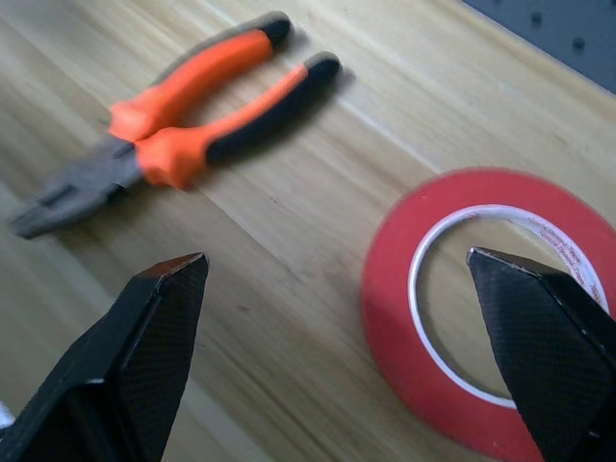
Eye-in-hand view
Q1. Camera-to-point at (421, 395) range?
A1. ~0.134 metres

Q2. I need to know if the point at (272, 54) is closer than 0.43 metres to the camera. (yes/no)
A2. yes

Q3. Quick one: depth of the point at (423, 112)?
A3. ~0.186 metres

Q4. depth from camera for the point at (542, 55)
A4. ~0.197 metres

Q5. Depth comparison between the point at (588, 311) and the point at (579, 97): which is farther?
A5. the point at (579, 97)

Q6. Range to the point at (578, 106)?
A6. ~0.188 metres

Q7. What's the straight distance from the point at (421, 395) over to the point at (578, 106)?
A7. ~0.165 metres

